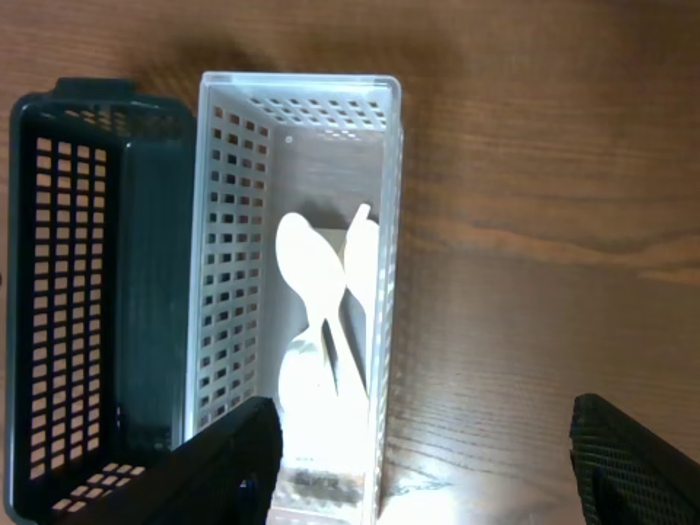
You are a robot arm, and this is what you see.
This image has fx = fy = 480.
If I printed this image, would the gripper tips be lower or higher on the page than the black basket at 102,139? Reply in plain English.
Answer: In the image, the gripper tips appear lower than the black basket at 102,139.
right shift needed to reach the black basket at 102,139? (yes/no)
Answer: No
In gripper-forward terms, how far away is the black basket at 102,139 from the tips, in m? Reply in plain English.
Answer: Only counting the approach direction, the black basket at 102,139 is forward of the fingertip plane by 0.289 m.
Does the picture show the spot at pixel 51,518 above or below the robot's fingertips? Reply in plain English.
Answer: The spot at pixel 51,518 appears below the robot's fingertips in the picture.
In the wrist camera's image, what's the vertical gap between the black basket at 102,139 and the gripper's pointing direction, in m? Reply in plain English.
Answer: On the wrist cam picture, the black basket at 102,139 is away from where the fingers aim, vertically, by 0.007 m up.
